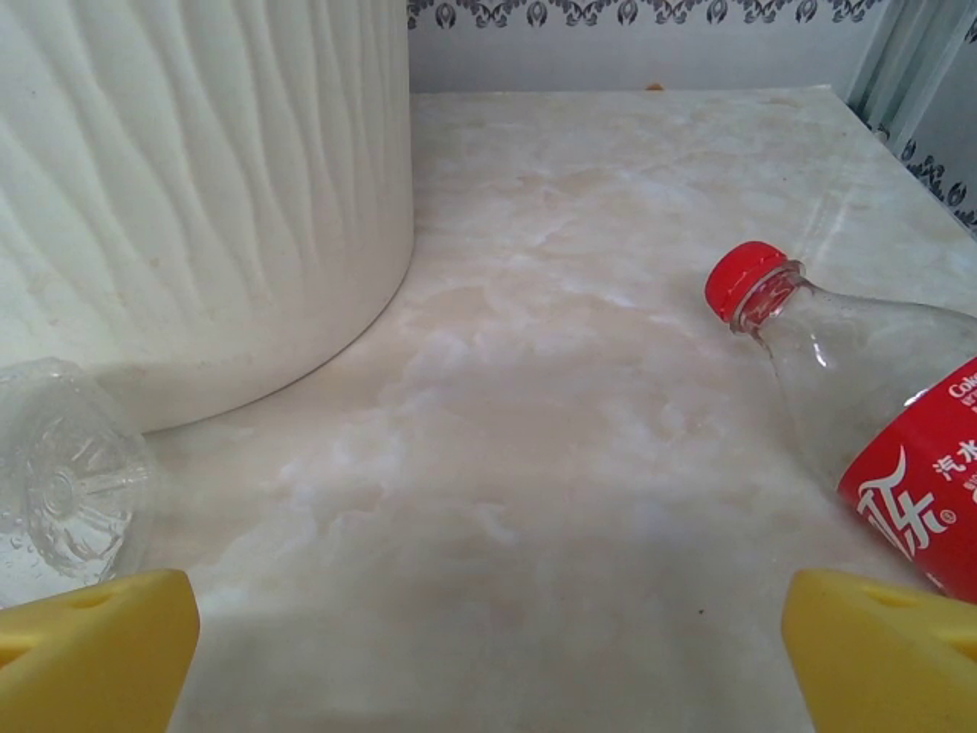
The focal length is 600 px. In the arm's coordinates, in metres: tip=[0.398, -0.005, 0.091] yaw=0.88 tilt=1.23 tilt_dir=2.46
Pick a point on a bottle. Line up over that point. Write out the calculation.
Bottle: pixel (877, 374)
Spot straight below the gripper: below the picture
Offset right in the picture ≈ 0.109 m
Offset up in the picture ≈ 0.078 m
Picture right, in the arm's axes = (cos(yaw), sin(yaw)) = (cos(0.88), sin(0.88)) = (0.637, 0.771)
Picture up, in the arm's axes = (-sin(yaw), cos(yaw)) = (-0.771, 0.637)
Move = offset right × picture right + offset up × picture up = 0.109 × (0.637, 0.771) + 0.078 × (-0.771, 0.637) = (0.009, 0.134) m
Target = tip + move = (0.398, -0.005) + (0.009, 0.134) = (0.407, 0.129) m
Distance to move = √(0.009² + 0.134²) = 0.134 m
Lined up before moving (within 0.02 m)? 0.134 ≥ 0.02, so no
